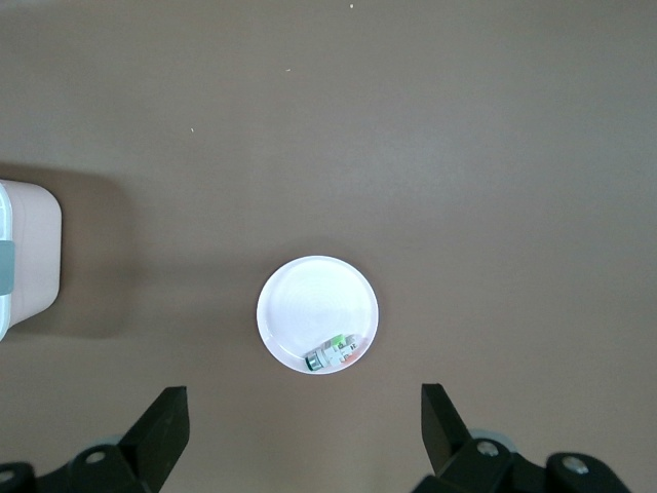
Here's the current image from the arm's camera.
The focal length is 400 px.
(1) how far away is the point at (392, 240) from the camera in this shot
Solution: 60.7 cm
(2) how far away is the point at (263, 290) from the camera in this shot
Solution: 59.8 cm
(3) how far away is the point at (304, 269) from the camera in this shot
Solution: 60.8 cm
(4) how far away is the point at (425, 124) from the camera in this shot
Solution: 58.9 cm
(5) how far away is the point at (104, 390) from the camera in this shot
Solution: 63.3 cm
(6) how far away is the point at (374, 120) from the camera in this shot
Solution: 58.8 cm
